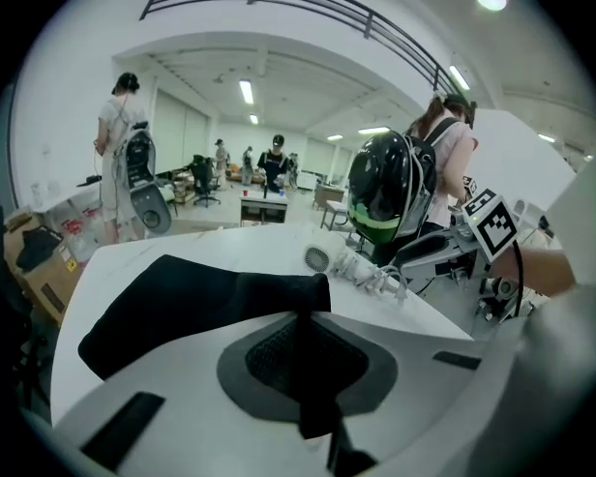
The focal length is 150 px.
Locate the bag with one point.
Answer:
(198, 298)

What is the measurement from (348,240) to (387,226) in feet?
7.341

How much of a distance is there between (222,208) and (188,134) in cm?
258.7

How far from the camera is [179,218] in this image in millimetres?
2302

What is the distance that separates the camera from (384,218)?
472mm

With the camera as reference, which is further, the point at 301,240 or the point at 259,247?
the point at 301,240

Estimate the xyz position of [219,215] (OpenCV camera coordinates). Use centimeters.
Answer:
(-159.4, -47.1, 276.1)

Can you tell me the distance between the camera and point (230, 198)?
3.758m

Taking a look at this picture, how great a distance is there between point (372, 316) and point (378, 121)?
443.2cm

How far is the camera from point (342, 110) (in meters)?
2.655

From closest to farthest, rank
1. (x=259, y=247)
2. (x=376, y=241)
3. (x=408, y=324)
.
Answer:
1. (x=408, y=324)
2. (x=259, y=247)
3. (x=376, y=241)

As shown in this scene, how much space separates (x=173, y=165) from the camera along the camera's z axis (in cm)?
283.6

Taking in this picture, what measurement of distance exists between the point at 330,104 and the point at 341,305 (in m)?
4.187

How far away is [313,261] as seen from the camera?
0.311m

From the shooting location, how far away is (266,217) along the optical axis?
6.812 feet

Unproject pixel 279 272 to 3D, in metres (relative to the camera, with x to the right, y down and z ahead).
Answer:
(-0.040, 0.072, 0.305)

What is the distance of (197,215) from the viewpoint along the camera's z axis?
2.562 m

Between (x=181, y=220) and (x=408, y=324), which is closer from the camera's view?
(x=408, y=324)
